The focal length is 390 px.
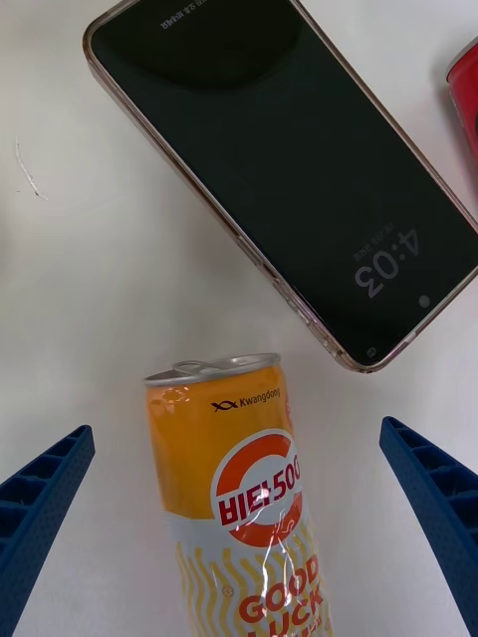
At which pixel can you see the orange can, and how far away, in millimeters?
(240,498), 121 millimeters

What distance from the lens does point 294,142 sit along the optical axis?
145mm

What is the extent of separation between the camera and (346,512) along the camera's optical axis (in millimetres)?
181

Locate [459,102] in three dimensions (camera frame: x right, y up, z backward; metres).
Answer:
(0.104, 0.102, -0.181)

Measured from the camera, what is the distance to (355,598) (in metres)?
0.18

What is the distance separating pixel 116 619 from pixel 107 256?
15.6 cm

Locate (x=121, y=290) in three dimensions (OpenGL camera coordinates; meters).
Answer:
(-0.051, 0.013, -0.171)

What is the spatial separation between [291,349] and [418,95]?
14.6 cm

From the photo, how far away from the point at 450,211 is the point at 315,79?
0.07m

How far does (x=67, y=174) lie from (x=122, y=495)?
0.465 ft

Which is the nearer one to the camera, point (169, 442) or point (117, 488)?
point (169, 442)

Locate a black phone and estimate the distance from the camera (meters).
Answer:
(289, 180), 0.144 meters

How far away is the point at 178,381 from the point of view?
4.91 inches

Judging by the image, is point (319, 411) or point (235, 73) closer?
point (235, 73)

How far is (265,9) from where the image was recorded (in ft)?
0.48

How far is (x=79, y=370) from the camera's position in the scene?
16.7 cm

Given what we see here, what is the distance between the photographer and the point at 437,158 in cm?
19.7

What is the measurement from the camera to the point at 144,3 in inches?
5.50

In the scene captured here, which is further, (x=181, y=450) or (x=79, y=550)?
(x=79, y=550)
